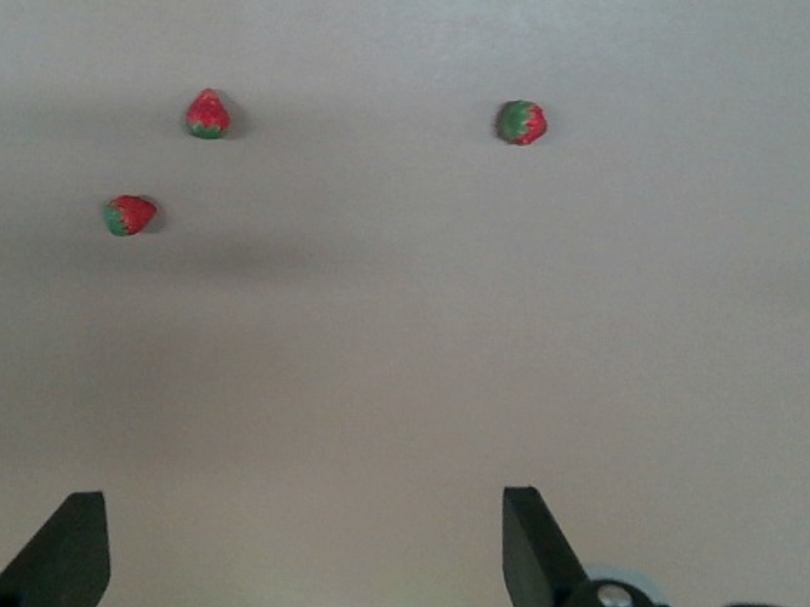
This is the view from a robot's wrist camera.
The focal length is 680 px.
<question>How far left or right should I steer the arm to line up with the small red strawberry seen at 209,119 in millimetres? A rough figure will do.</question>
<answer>Left by 90 mm.</answer>
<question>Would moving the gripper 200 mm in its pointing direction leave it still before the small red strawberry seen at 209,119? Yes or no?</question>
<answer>Yes.</answer>
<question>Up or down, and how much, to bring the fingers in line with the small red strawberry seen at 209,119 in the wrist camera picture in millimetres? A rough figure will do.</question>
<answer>Up by 119 mm.</answer>
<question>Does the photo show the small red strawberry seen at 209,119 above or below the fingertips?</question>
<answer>Above.</answer>
